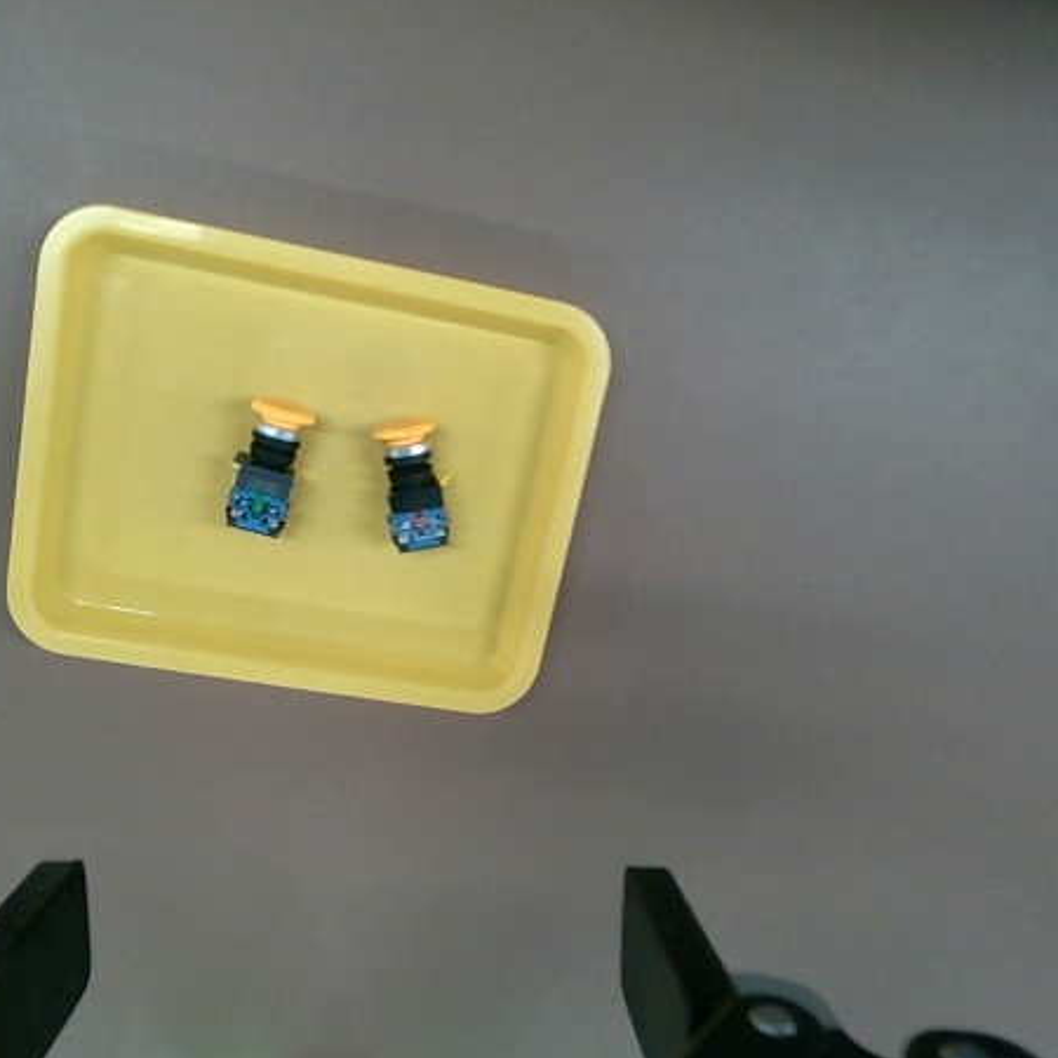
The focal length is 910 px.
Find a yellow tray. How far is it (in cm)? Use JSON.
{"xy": [168, 320], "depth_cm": 54.0}
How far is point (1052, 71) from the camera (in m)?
0.561
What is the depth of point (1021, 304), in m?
0.594
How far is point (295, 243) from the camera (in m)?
0.538
